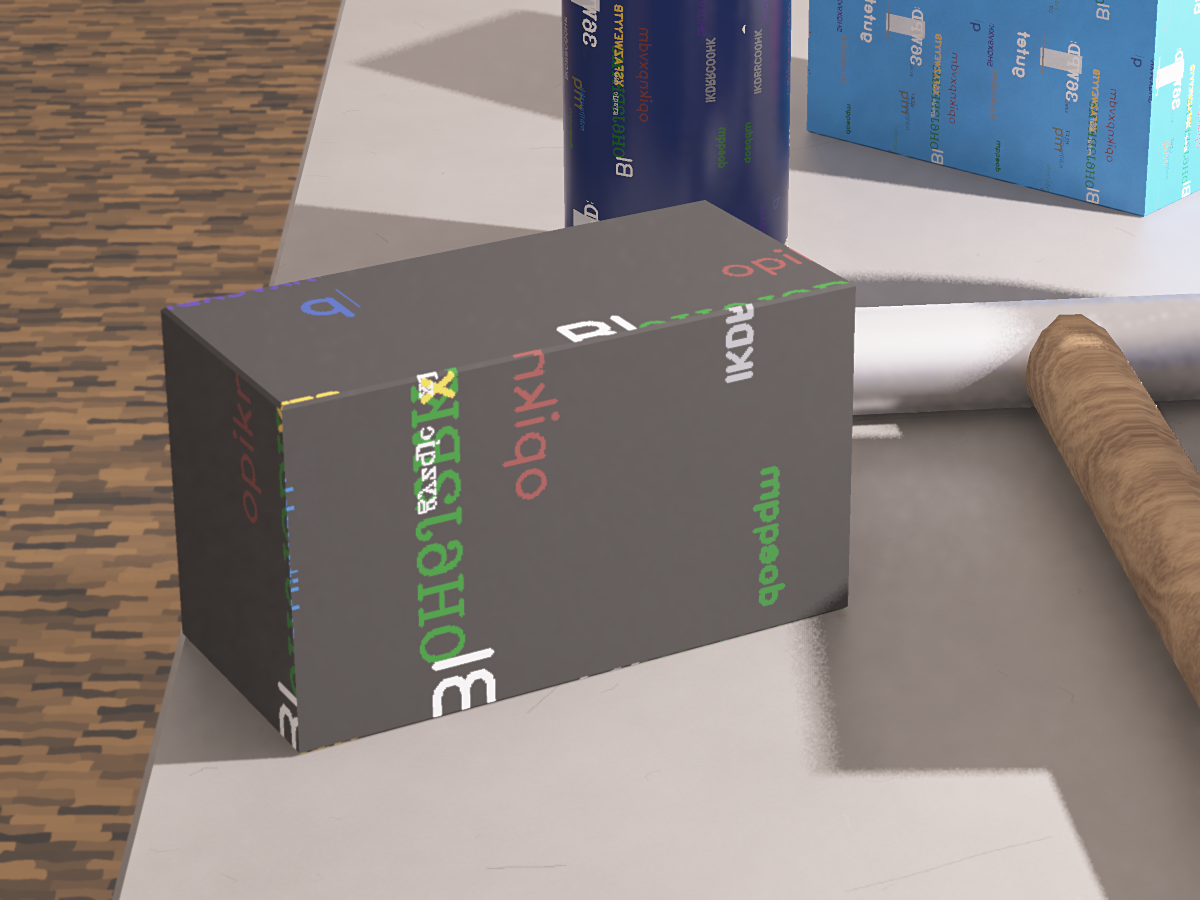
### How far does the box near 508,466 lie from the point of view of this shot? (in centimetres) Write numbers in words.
Sixty-six centimetres.

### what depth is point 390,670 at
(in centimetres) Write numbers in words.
Sixty-six centimetres.

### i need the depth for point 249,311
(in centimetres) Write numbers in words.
Sixty-seven centimetres.

